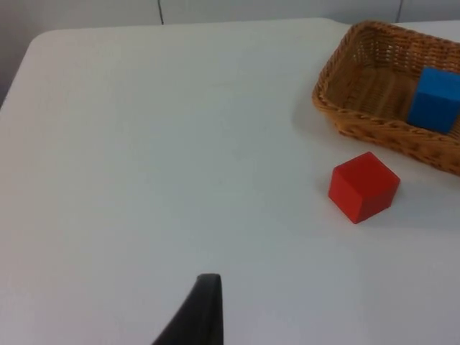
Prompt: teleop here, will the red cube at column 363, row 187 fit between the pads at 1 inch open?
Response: Nope.

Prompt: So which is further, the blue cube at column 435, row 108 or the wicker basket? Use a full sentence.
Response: Between the blue cube at column 435, row 108 and the wicker basket, the one lying at greater depth is the wicker basket.

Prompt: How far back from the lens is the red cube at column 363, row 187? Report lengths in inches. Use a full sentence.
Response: Relative to the camera, the red cube at column 363, row 187 sits at a depth of 18 inches.

